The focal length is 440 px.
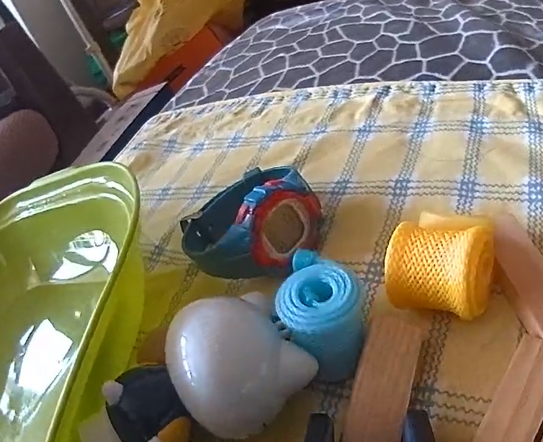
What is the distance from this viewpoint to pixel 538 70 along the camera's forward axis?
0.719 feet

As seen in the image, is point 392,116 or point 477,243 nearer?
point 477,243

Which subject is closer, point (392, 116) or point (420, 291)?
point (420, 291)

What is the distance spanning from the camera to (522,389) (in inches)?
4.01

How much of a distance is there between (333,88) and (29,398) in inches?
10.08

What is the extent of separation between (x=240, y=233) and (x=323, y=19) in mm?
318

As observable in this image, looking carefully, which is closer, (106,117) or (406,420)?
(406,420)

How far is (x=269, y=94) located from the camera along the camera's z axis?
311mm

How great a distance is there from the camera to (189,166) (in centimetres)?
28.1

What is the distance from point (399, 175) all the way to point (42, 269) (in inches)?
8.48

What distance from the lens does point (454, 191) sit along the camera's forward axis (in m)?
0.176

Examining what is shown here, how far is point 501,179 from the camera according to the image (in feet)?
0.557

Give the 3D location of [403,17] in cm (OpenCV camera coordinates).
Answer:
(10.0, -17.6, 33.6)

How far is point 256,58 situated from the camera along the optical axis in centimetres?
38.6

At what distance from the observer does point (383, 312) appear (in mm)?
148

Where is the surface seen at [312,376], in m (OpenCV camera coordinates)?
(0.012, 0.048, 0.132)

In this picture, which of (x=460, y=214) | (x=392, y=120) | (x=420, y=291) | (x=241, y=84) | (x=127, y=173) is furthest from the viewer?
(x=241, y=84)

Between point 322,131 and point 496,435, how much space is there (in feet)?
0.621

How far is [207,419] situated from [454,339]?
8.1cm

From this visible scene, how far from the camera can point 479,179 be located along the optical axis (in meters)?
0.175

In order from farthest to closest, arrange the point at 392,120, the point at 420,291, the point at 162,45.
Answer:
the point at 162,45, the point at 392,120, the point at 420,291

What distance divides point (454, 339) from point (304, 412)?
0.178 feet

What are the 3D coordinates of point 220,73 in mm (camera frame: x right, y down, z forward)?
(-51, -136, 395)
